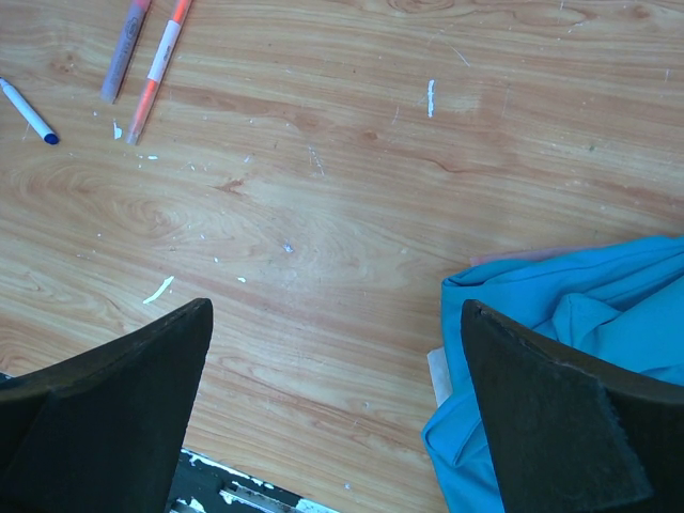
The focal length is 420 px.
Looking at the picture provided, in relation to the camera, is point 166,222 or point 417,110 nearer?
point 417,110

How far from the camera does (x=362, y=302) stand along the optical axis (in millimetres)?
290

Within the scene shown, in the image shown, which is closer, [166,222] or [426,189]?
[426,189]

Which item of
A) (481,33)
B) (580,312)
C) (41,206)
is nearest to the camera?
(580,312)

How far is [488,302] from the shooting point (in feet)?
0.778

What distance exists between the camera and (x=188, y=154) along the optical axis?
1.068 ft

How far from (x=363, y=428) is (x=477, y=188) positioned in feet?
0.592

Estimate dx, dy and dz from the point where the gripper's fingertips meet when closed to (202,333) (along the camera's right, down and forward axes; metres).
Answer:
(-0.040, 0.008, -0.009)

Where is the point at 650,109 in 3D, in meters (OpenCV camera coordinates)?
(0.193, -0.090, 0.255)

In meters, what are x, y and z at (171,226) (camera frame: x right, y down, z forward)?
(-0.132, -0.022, 0.326)

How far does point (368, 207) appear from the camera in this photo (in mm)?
292

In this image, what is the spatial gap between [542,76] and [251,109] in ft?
0.672

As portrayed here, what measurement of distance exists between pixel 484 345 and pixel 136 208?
301mm

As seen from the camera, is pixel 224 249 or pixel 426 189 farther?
pixel 224 249

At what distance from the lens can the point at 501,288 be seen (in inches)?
9.13

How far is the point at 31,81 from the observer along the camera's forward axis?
0.363 metres

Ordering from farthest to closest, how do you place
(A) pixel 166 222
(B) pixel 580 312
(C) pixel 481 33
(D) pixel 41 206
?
1. (D) pixel 41 206
2. (A) pixel 166 222
3. (C) pixel 481 33
4. (B) pixel 580 312

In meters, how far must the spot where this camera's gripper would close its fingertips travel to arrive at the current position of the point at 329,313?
0.148

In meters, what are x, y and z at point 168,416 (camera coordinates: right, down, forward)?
(-0.047, 0.045, 0.114)

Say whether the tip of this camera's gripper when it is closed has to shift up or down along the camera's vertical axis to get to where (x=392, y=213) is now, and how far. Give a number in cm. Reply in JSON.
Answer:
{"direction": "up", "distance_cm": 4.8}

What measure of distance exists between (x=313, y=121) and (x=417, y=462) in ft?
0.816

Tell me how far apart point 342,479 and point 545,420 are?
238 mm

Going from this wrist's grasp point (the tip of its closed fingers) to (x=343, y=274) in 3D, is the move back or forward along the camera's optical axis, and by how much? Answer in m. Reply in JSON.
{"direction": "forward", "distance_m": 0.145}

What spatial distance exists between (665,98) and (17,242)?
501 millimetres

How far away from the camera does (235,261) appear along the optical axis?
1.027ft

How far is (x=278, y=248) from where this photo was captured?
1.003 feet

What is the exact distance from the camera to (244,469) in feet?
0.999
